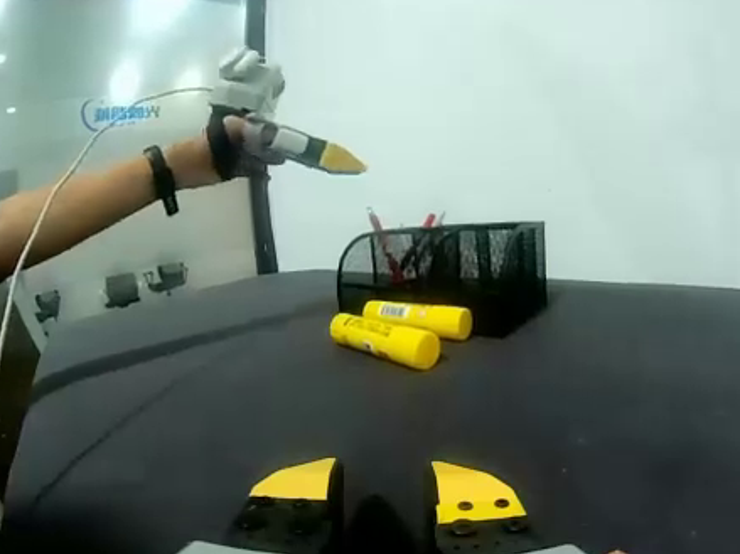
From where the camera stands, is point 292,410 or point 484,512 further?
point 292,410

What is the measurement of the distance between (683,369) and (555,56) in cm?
52.1

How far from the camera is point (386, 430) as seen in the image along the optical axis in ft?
0.586

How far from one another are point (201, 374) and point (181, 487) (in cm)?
15.8

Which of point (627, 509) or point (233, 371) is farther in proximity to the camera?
point (233, 371)

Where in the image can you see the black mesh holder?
(444, 275)

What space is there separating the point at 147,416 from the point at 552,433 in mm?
256

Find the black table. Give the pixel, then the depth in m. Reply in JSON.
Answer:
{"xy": [663, 386], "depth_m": 0.162}

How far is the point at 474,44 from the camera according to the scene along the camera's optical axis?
54.3 centimetres

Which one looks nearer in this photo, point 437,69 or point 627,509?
point 627,509

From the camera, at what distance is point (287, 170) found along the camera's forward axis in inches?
39.10

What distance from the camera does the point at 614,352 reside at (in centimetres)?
22.7

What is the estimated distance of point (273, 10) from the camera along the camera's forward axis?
942mm

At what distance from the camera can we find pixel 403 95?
67.5 centimetres

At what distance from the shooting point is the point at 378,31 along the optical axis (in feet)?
2.236

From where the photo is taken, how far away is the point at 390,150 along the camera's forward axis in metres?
0.728

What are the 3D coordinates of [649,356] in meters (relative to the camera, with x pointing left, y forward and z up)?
(-0.213, 0.206, -0.057)

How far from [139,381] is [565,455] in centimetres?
33.3

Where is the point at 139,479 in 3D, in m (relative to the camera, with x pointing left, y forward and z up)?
(0.123, 0.135, -0.102)
